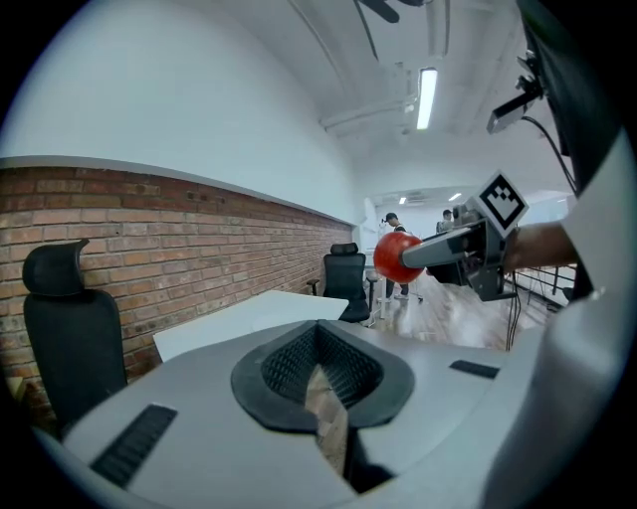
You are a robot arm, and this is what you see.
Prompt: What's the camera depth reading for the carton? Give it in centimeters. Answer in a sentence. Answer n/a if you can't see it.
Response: n/a

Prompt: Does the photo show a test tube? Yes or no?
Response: no

